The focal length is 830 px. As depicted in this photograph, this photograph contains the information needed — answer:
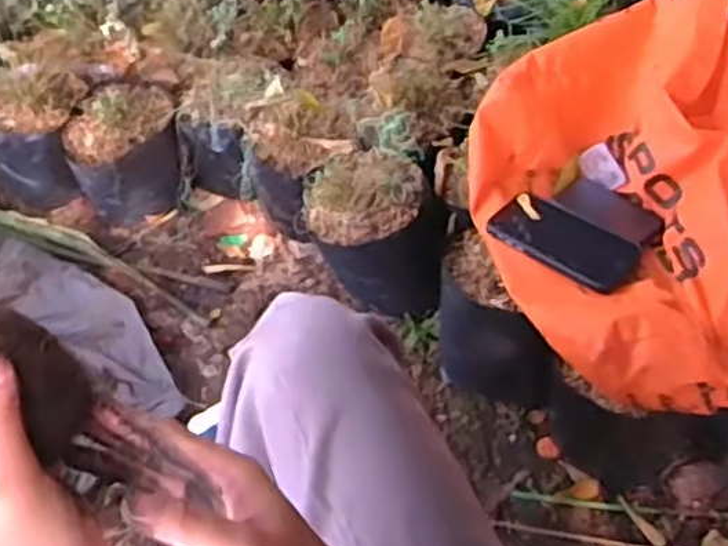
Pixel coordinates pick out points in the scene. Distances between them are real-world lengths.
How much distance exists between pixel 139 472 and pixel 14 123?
0.830 meters

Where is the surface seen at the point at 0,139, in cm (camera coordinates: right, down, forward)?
(-48.1, -17.9, 109.8)

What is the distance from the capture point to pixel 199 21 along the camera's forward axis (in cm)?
112.1

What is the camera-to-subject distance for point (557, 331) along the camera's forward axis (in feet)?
2.407

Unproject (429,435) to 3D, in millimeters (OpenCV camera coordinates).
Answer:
(44, 105, 553)

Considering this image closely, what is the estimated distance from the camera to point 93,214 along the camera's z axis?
3.961 feet

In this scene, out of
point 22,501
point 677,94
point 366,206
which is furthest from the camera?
point 366,206

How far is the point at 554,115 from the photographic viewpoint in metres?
0.890

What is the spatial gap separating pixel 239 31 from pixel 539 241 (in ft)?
1.904

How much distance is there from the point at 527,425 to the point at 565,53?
0.416 meters

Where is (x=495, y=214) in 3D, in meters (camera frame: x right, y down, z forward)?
(0.140, -0.063, 0.867)

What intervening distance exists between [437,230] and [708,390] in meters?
0.377

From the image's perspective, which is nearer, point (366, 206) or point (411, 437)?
point (411, 437)

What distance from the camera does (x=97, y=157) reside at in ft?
3.498

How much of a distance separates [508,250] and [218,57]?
0.536 meters

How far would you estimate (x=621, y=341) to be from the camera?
2.292 ft

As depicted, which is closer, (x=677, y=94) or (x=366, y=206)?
(x=677, y=94)

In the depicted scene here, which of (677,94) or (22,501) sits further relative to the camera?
(677,94)

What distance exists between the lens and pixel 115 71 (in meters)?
1.167

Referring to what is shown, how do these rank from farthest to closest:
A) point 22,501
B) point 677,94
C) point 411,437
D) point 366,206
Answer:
1. point 366,206
2. point 677,94
3. point 411,437
4. point 22,501

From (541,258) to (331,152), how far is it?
1.061ft

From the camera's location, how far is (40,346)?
0.365m

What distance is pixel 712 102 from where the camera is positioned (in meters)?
0.853
